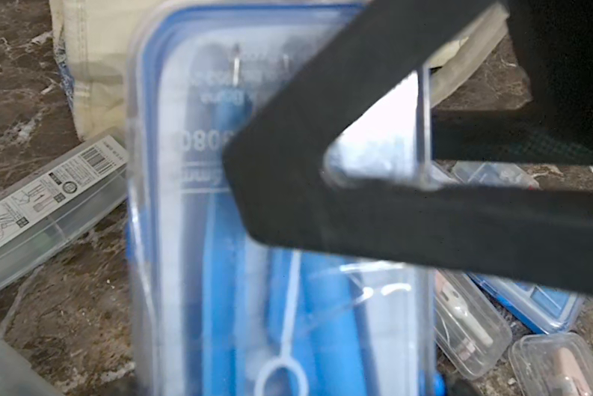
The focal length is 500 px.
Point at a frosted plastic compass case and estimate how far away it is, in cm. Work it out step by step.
Pixel: (281, 340)
Edges: (134, 288), (426, 278)
Span in pixels = √((426 - 134)² + (288 - 278)²) = 292 px
Real span ≈ 4.6 cm
Depth = focal length · real span / span in pixels = 500 · 4.6 / 292 = 7.9 cm
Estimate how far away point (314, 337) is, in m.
0.078
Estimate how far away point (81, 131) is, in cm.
33.0
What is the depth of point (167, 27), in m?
0.079
